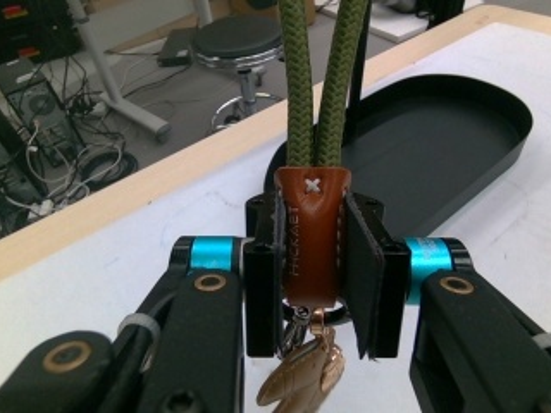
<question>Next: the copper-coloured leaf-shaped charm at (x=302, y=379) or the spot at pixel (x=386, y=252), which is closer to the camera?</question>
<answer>The spot at pixel (x=386, y=252), I think.</answer>
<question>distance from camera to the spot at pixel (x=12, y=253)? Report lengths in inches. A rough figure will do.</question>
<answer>It's roughly 15 in from the lens.</answer>
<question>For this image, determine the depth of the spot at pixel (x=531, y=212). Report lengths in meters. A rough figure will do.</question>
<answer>About 0.32 m from the camera.</answer>
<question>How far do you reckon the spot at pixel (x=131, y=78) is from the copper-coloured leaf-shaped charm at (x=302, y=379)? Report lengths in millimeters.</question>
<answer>The distance is about 2269 mm.</answer>
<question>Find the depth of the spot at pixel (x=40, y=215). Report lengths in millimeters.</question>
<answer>1301 mm.</answer>
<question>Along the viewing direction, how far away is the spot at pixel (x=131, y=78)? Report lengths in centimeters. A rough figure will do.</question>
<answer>The depth is 208 cm.</answer>
